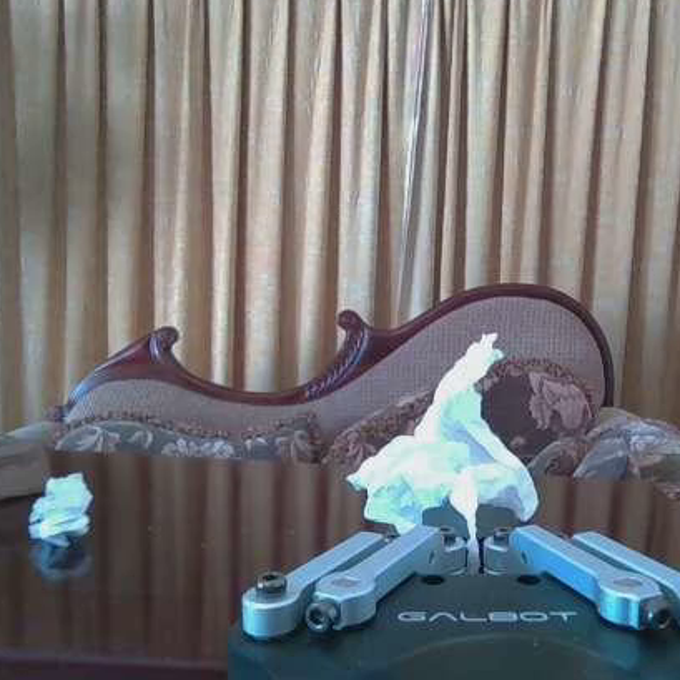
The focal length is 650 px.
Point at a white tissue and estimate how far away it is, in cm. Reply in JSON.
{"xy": [59, 514], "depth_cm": 52.3}
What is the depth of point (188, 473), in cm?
72.1
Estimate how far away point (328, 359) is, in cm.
248.8
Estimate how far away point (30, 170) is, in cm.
239.9
